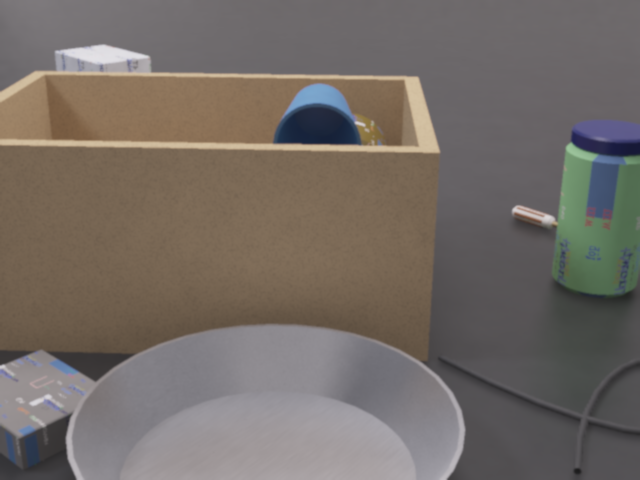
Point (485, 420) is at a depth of 0.626 metres.
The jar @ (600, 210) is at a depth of 0.775 metres.
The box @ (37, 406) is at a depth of 0.593 metres.
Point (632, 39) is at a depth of 2.109 metres.
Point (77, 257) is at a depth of 0.681 metres.
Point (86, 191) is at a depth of 0.660 metres.
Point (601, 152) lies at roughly 0.761 metres from the camera.
